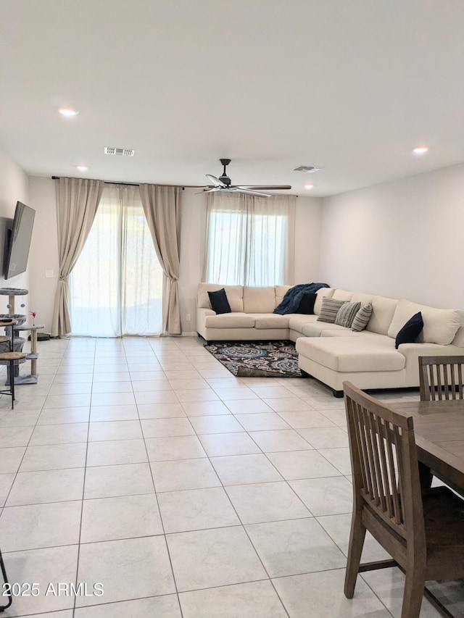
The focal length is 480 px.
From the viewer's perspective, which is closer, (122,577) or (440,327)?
(122,577)

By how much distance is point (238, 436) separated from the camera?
374 centimetres

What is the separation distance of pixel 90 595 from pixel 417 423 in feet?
5.06

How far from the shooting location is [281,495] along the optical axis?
2824 mm

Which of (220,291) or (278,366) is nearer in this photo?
(278,366)

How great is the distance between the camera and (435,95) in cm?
330

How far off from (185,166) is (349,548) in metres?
5.19

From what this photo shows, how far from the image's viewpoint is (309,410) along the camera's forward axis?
4434 millimetres

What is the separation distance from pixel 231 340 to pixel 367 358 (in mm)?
3097

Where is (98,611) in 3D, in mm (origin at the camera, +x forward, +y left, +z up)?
(1852, 517, -1177)

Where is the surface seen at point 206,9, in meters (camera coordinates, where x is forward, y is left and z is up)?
(2.28, 0.12, 1.43)

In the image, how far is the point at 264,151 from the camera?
5.20 m

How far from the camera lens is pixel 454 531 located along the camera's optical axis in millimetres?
1710

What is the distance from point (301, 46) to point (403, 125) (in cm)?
174

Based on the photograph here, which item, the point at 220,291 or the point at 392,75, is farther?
the point at 220,291

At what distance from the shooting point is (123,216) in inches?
309

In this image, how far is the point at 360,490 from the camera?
6.25ft

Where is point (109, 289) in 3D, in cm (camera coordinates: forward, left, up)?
(792, 203, 33)

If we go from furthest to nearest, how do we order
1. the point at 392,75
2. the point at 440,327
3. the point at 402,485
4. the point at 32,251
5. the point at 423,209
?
1. the point at 32,251
2. the point at 423,209
3. the point at 440,327
4. the point at 392,75
5. the point at 402,485

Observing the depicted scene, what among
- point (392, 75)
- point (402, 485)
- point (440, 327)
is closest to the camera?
point (402, 485)

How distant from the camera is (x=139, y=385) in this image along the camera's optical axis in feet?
16.8

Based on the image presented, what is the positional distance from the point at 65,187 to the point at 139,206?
1180 mm

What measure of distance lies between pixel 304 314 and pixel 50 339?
416cm
